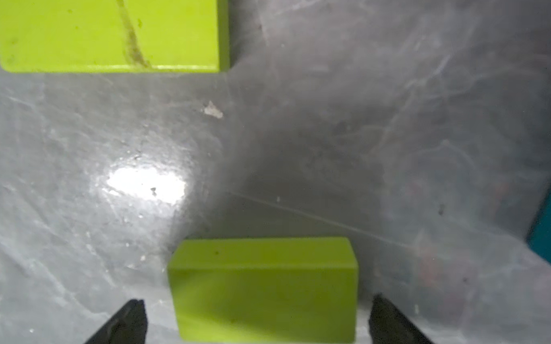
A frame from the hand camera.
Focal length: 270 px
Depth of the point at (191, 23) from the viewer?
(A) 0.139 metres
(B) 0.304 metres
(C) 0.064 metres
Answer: C
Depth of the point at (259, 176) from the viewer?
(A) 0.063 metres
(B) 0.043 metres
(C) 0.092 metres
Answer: C
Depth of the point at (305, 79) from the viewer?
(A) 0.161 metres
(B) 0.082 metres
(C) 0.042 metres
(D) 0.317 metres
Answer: B
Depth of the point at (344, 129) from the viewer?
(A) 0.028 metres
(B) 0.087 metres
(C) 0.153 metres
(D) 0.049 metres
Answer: B
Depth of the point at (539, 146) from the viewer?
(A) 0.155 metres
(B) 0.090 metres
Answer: B
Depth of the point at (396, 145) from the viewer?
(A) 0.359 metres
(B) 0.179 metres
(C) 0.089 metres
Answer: C
